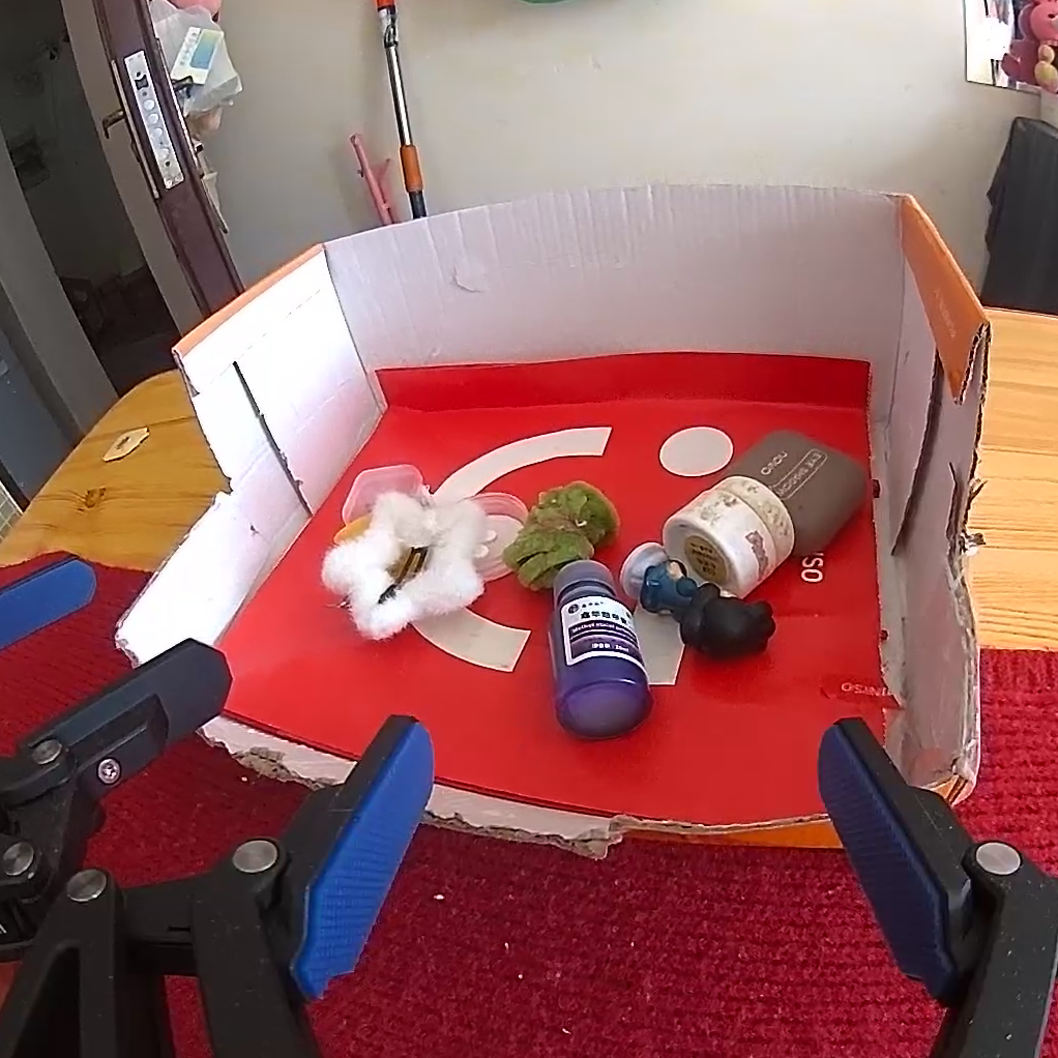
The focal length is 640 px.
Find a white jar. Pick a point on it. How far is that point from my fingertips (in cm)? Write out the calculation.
Where the fingertips would meet: pixel (626, 735), depth ≈ 12.9 cm
White jar: pixel (732, 536), depth ≈ 19.6 cm
Forward = object depth - fingertip depth = 19.6 - 12.9 = 6.7 cm
Right of the fingertips ≈ 3.3 cm
Down from the fingertips ≈ -4.3 cm
Straight-line distance = sqrt(forward^2 + right^2 + down^2) = sqrt(6.7^2 + 3.3^2 + (-4.3)^2) = 8.6 cm
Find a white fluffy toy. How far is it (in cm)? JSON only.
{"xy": [364, 568], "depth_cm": 22.4}
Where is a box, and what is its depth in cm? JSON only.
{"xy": [520, 349], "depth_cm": 30.4}
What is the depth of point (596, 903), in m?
0.158
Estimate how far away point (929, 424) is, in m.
0.186
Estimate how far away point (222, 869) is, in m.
0.064
